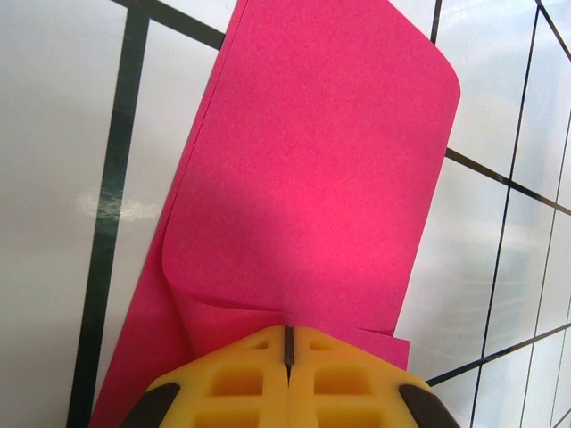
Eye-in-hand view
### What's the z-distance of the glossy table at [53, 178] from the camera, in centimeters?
Looks like 5.9 cm.

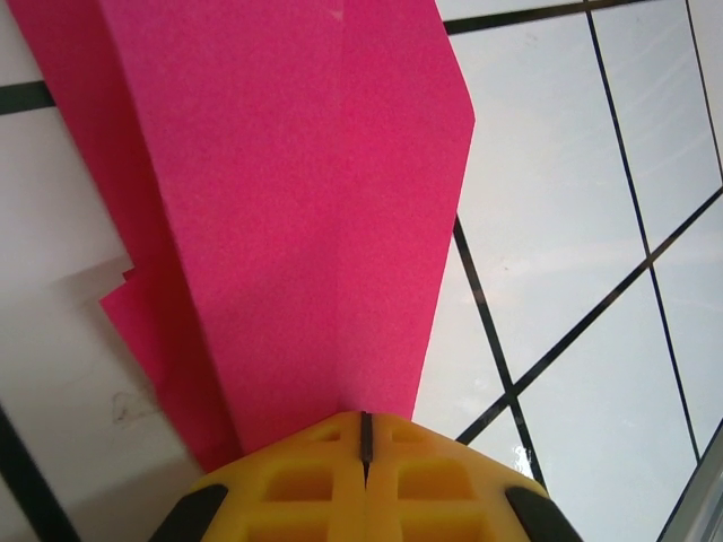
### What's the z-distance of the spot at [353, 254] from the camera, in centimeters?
Looks like 9.0 cm.

